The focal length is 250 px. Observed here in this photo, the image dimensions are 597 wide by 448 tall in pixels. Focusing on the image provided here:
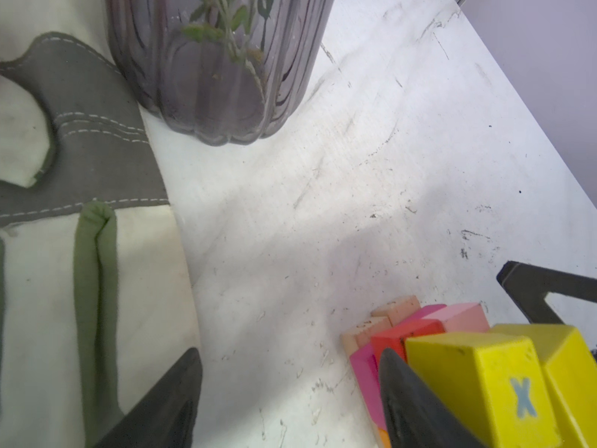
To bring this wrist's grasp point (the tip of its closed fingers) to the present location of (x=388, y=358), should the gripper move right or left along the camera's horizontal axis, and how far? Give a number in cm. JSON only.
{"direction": "right", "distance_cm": 3.4}

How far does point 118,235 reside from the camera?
0.103m

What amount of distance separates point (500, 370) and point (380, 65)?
0.239 m

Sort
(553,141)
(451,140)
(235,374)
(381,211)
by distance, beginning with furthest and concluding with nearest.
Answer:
(553,141) → (451,140) → (381,211) → (235,374)

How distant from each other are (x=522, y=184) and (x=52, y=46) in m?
0.377

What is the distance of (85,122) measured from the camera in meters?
0.106

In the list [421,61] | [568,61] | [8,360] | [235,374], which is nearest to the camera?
[8,360]

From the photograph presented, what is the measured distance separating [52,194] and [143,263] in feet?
0.142

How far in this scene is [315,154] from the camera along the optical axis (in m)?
0.174

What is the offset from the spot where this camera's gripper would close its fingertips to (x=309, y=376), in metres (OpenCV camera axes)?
(0.008, 0.023, 0.034)

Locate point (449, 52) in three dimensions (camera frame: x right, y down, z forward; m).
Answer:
(0.176, -0.187, 0.295)

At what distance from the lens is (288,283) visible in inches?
5.49

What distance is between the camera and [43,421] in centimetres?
8.0

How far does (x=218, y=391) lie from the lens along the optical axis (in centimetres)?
11.2

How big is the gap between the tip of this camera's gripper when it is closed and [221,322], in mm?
43

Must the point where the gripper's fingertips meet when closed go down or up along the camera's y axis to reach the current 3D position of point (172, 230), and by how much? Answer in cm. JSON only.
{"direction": "up", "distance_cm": 4.7}

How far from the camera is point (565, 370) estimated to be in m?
0.088

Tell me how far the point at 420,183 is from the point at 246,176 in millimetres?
141

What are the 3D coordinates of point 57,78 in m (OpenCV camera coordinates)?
(-0.104, -0.059, 0.105)

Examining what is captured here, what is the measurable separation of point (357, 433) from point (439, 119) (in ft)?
0.818

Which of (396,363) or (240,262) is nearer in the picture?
(396,363)

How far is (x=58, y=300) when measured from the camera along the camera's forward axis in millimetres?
89

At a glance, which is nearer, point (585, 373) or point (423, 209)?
point (585, 373)

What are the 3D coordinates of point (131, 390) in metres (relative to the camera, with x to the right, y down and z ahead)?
(-0.062, 0.058, 0.093)

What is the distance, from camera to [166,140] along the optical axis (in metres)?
0.137

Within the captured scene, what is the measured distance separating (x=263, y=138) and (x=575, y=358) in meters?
0.166
